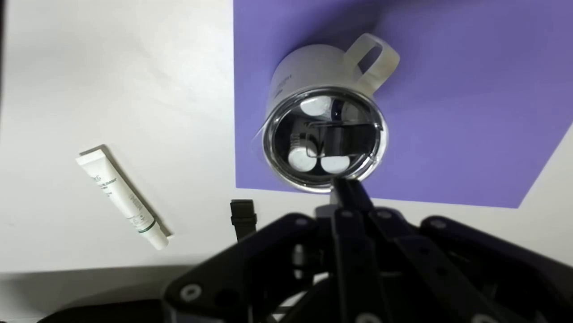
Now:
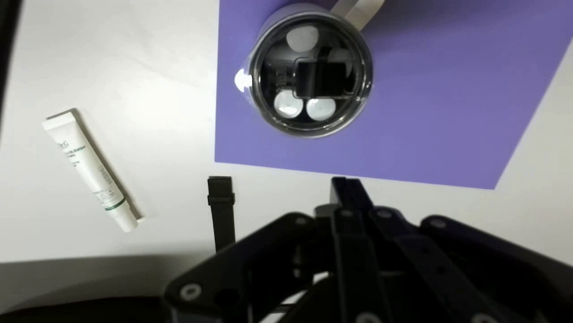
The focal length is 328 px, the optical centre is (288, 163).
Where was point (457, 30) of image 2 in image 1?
[482, 59]
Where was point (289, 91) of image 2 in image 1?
[303, 150]
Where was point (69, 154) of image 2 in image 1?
[102, 187]
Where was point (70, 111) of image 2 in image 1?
[99, 148]
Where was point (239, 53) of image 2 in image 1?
[255, 91]
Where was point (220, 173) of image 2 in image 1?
[242, 197]
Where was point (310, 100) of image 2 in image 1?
[323, 158]
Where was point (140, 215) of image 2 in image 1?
[170, 233]
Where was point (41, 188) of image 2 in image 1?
[80, 212]
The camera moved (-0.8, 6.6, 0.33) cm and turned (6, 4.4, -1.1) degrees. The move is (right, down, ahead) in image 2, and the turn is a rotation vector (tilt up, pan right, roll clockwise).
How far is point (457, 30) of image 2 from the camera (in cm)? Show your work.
Match in image 1: (482, 59)
Lens distortion: small
With the camera's turn undone = (482, 59) rotated by (-6, -4.4, 1.1) degrees = (446, 102)
Shift in y = 102 - 30 = 72 px
Pixels from centre = 102 - 163 = -61 px
Depth = (focal length * move down - pixels from centre * move ahead) / shift = (328 * 6.6 - (-61) * 0.33) / 72 = (2164.8 - (-20.13)) / 72 = 2184.93 / 72 = 30.3 cm
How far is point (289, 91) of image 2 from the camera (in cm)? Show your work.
Match in image 1: (303, 150)
Lens distortion: small
With the camera's turn undone = (303, 150) rotated by (-6, -4.4, 1.1) degrees = (278, 184)
Shift in y = 184 - 91 = 93 px
Pixels from centre = 184 - 163 = 21 px
Depth = (focal length * move down - pixels from centre * move ahead) / shift = (328 * 6.6 - 21 * 0.33) / 93 = (2164.8 - 6.93) / 93 = 2157.87 / 93 = 23.2 cm
